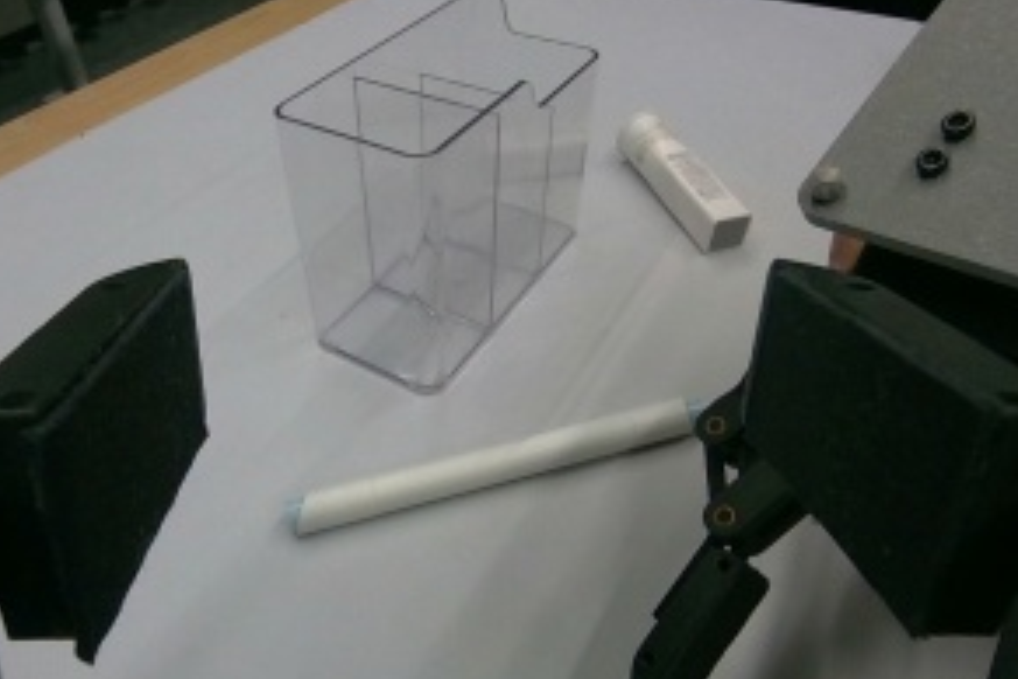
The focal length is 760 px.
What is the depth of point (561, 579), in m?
0.234
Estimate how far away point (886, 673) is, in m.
0.209
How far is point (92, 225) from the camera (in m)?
0.382
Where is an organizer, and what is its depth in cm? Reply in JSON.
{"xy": [393, 239], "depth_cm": 24.8}
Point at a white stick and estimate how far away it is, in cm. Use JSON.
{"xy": [369, 498], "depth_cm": 24.6}
